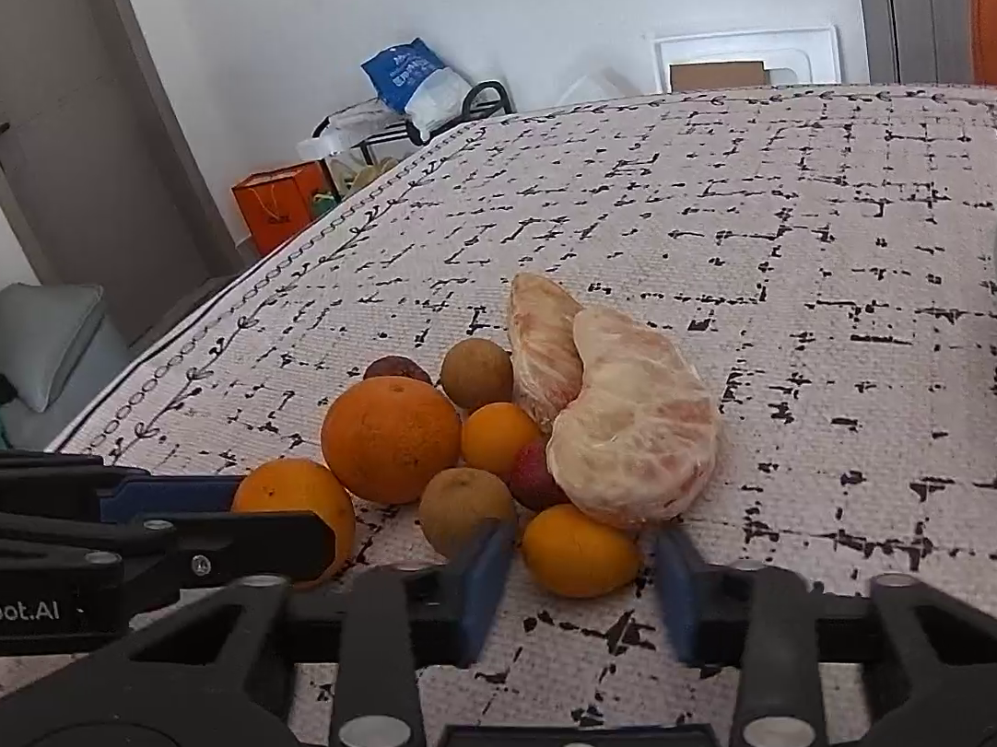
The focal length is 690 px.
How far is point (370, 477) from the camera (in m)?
0.19
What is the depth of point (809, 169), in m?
0.32
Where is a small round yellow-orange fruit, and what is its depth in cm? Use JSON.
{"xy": [577, 554], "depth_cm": 15.9}
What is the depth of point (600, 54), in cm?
169.3
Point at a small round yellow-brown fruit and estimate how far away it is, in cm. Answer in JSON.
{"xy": [464, 496], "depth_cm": 17.4}
